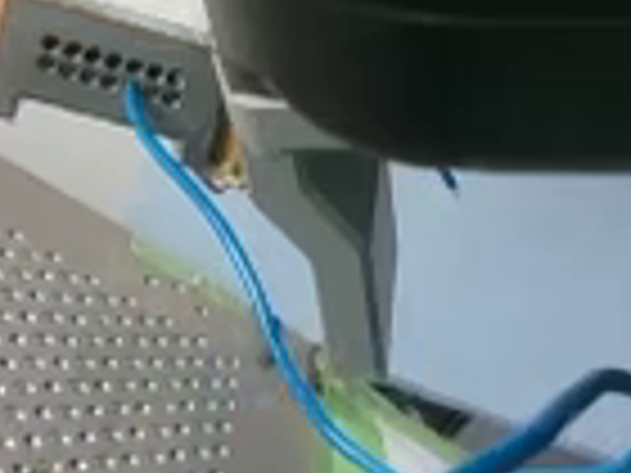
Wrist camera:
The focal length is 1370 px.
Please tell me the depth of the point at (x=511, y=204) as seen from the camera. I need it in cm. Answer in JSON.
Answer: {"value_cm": 98.7}
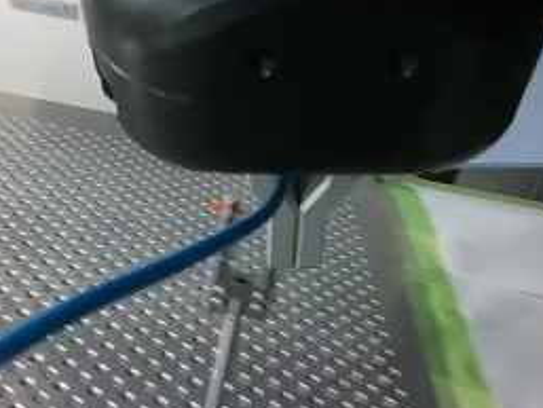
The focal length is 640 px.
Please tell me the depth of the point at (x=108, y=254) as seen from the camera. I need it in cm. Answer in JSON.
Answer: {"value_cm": 50.8}
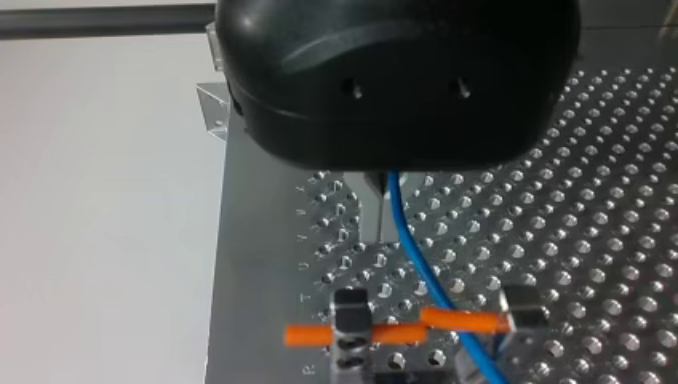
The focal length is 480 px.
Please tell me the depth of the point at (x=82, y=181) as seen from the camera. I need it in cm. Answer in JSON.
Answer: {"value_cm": 32.4}
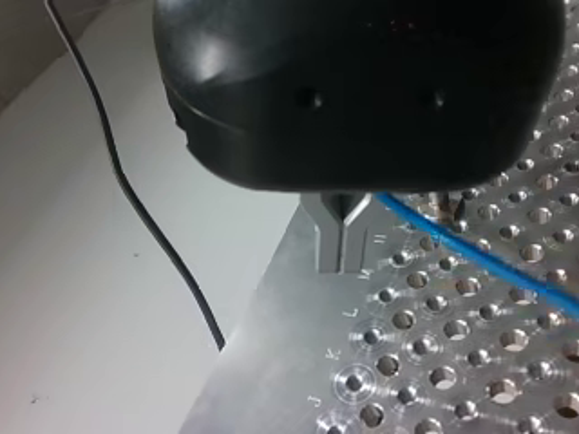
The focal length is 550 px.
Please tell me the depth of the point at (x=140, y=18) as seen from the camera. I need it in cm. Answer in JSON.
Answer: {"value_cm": 227.9}
